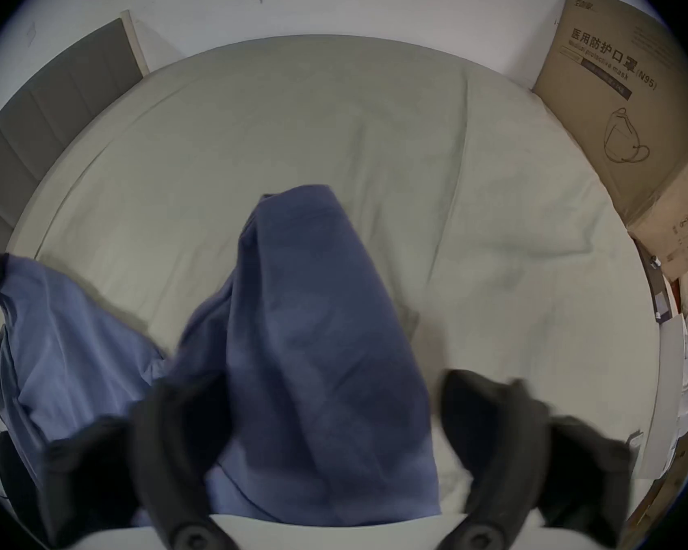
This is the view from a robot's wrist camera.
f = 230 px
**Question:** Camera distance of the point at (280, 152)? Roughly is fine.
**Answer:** Its depth is about 16cm.

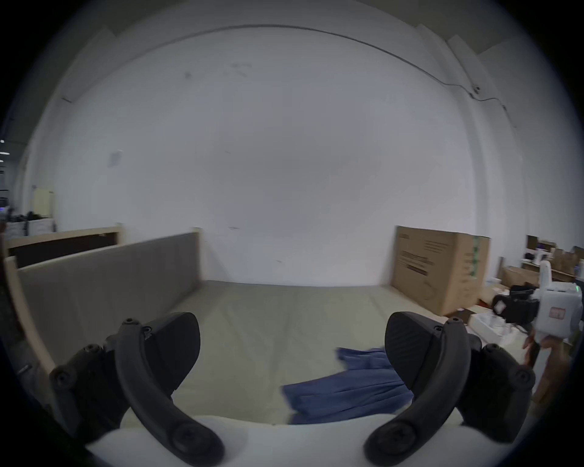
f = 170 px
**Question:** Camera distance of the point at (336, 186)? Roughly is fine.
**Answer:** Its depth is about 116cm.

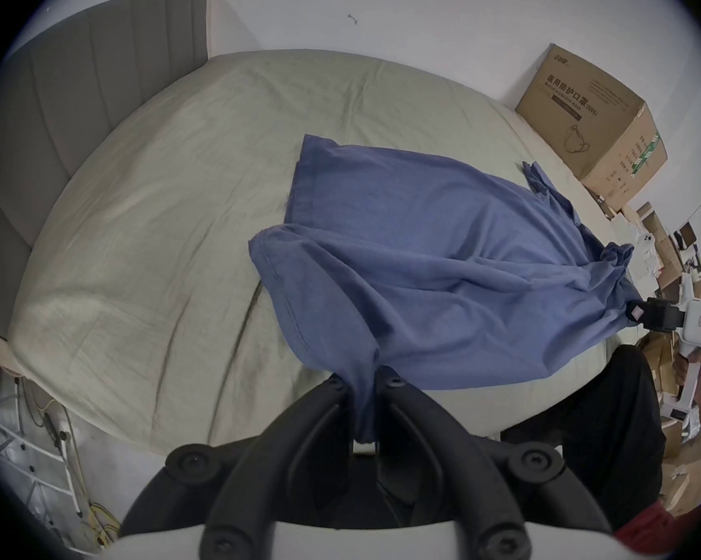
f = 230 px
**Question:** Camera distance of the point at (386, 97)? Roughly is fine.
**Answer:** Its depth is about 41cm.

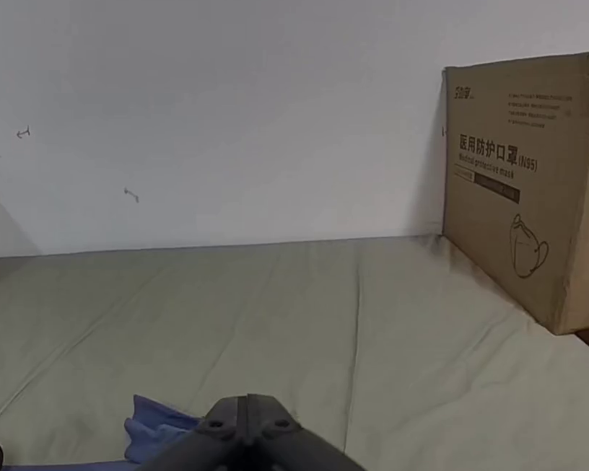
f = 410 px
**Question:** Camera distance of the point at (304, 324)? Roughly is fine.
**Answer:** Its depth is about 74cm.

